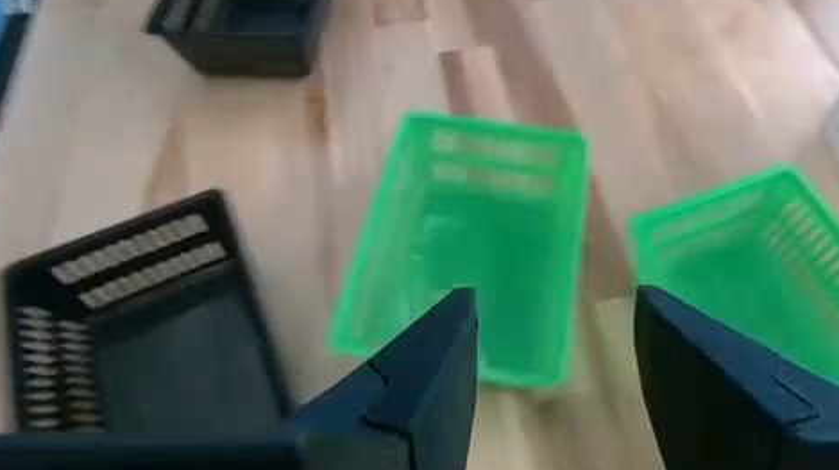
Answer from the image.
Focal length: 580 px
Prompt: Quick one: lateral offset from the jaws to the green basket at 748,249? Answer in a sentence.
Response: Laterally, the green basket at 748,249 lies away from the gripper tips by 5.8 inches to the right.

Prompt: Quick check: fingertips to the green basket at 748,249, along the approach axis, how far? Answer in a sentence.
Response: The gripper's remaining advance to be level with the green basket at 748,249 is 9.7 inches.

Prompt: To aim at the black basket at 144,360, where should the TCP go, across and up or down? Answer in a sentence.
Response: The end effector points straight at the black basket at 144,360 after shifting 8.3 inches to the left and 5.2 inches down.

Prompt: Along the gripper's forward direction, how far do the fingertips have left to the black basket at 144,360? Answer in a sentence.
Response: The fingertips would draw level with the black basket at 144,360 after a forward move of 6.9 inches.

